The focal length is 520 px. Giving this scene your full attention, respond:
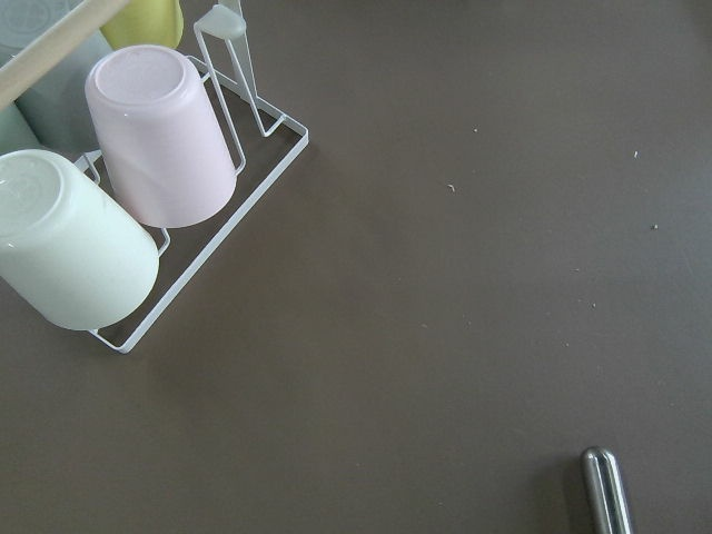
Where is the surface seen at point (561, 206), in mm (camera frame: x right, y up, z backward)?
(175, 55, -444)

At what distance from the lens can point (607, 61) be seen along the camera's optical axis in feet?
1.65

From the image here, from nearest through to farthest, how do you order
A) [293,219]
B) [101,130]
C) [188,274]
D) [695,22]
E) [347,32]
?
[101,130], [188,274], [293,219], [347,32], [695,22]

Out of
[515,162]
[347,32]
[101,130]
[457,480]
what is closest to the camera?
[101,130]

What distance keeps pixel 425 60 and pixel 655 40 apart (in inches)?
9.41

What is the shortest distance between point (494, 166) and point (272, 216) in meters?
0.20

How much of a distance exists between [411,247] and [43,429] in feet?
0.97

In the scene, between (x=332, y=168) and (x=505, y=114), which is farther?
(x=505, y=114)

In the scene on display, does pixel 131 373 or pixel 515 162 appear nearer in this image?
pixel 131 373

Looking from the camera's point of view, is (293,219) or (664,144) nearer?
(293,219)

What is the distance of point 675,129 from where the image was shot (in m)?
0.48

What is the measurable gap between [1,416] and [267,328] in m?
0.19

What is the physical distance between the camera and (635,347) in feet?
1.33

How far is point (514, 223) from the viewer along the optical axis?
1.427 feet

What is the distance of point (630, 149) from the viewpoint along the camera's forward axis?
0.47 m

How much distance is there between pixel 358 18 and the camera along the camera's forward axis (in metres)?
0.50

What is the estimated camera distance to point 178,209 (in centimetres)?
30.5

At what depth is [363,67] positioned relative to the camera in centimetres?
47.8

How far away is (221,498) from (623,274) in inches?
13.94

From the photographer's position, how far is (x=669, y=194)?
456mm

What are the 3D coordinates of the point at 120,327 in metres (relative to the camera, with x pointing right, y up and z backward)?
(-0.173, -0.042, -0.379)

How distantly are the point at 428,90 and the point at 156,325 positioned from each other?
0.31 m

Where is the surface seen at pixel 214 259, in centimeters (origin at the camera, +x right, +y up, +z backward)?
(-11.1, 0.8, -40.4)
